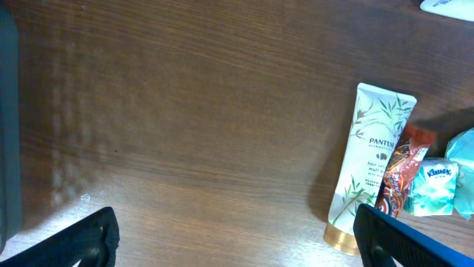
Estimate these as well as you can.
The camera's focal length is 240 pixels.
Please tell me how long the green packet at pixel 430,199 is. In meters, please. 0.078
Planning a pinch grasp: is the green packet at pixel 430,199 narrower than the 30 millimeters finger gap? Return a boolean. False
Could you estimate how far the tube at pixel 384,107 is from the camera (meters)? 0.295
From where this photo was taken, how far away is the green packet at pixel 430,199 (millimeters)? 312
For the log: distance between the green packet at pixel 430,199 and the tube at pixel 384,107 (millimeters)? 140
